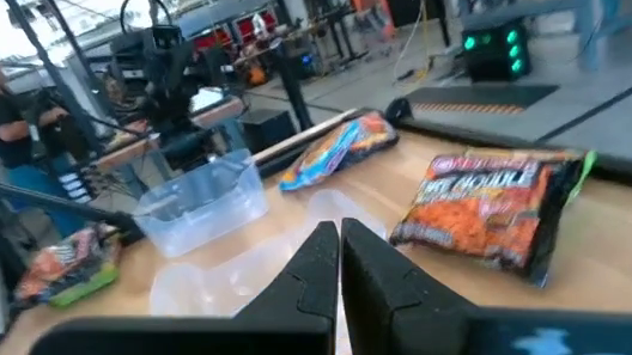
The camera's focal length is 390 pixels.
Checking: how far is pixel <437, 171> from my camera right now in mm? Digits only. 402
What is the depth value of pixel <230, 219> in mm? Digits only. 588
Depth of pixel <365, 343> from the viewer in mm? Digits only. 77
